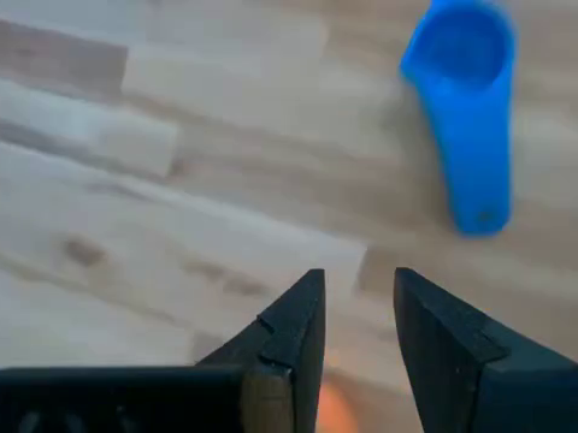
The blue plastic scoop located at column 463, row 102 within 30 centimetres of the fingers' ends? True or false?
true

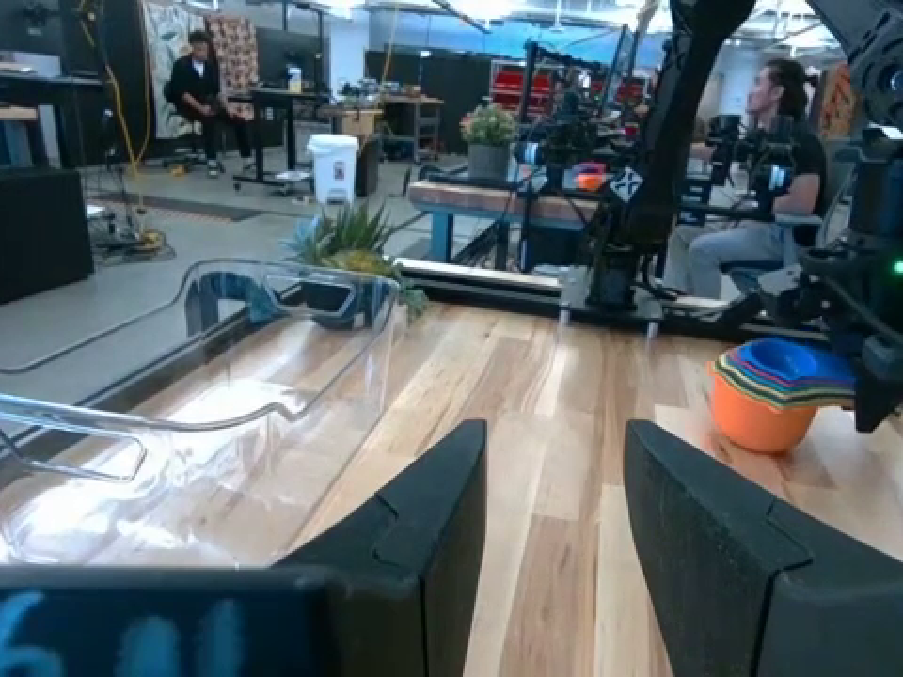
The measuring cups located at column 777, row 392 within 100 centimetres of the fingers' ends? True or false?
true

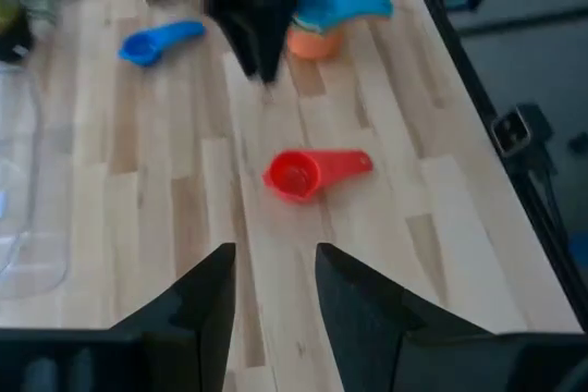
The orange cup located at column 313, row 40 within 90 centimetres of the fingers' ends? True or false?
true

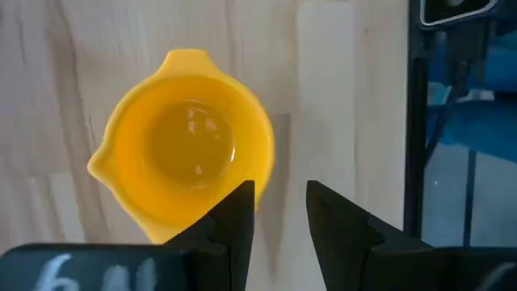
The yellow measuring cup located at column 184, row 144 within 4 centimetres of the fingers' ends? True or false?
false

